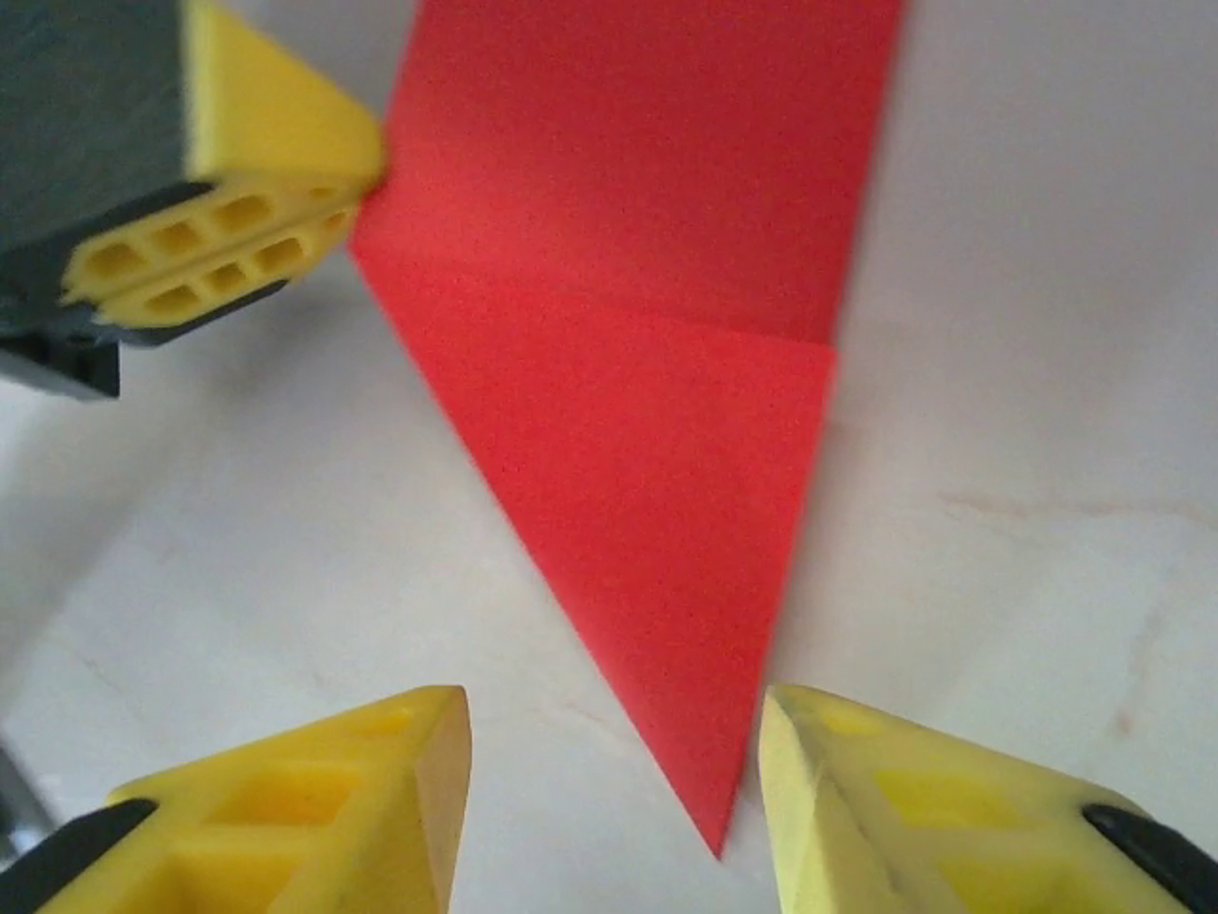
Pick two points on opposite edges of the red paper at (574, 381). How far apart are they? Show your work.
Real size ~ 8.7 cm
Edges: (409, 349), (822, 429)
Apparent size = sqrt((822 - 409)**2 + (429 - 349)**2) = 421 px
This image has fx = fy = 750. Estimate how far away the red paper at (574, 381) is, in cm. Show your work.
Distance from the camera = focal length * real size / apparent size = 750 * 8.7 / 421 = 15.5 cm
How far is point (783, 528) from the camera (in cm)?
14.6
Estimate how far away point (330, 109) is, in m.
0.146
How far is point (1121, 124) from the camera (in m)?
0.127
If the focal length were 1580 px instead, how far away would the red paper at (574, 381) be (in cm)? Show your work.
Distance from the camera = focal length * real size / apparent size = 1580 * 8.7 / 421 = 32.7 cm
